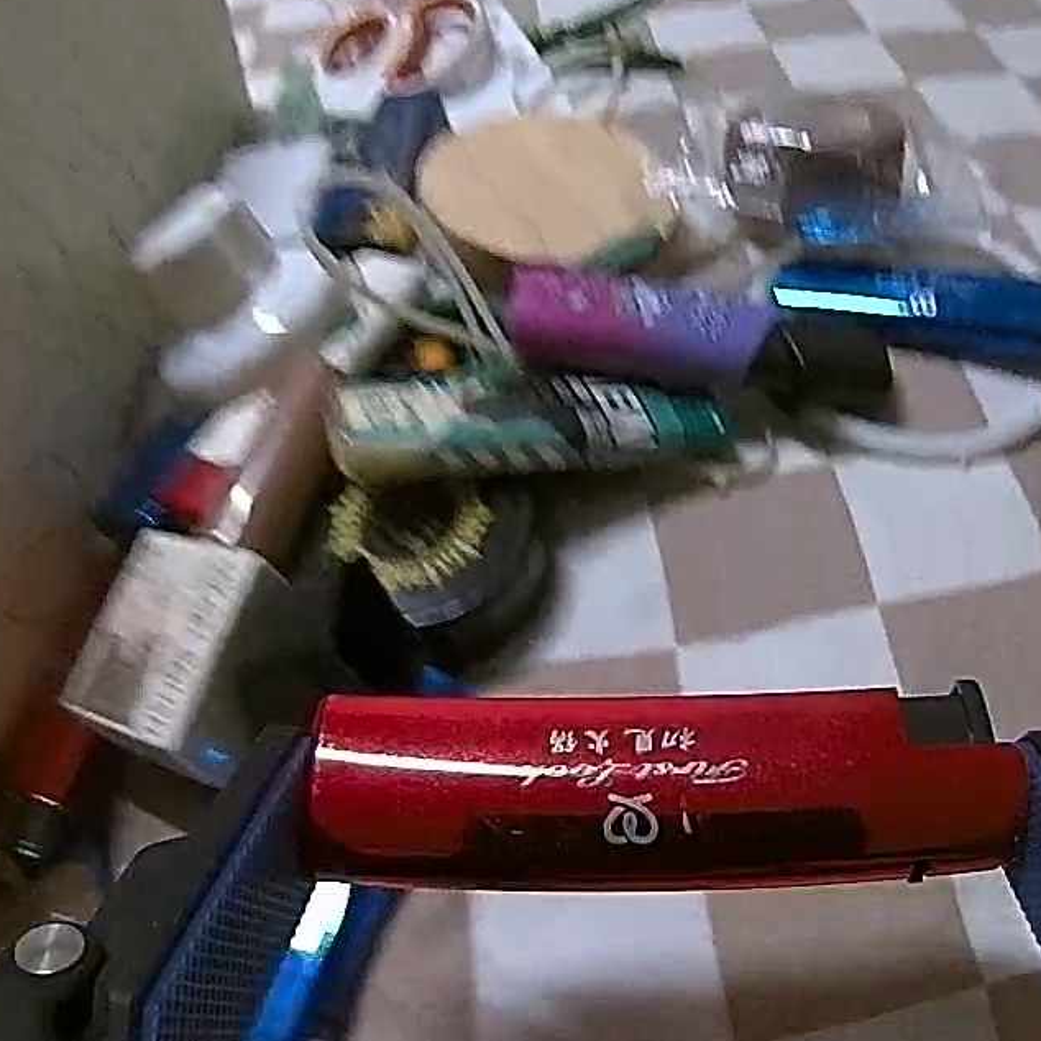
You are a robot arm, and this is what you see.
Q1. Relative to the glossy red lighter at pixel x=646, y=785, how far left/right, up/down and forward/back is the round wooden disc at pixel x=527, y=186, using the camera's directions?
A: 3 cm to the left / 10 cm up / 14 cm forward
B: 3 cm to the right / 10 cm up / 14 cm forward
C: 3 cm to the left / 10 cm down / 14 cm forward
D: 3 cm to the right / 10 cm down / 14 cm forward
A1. A

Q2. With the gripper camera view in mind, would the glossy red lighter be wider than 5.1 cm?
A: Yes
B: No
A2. B

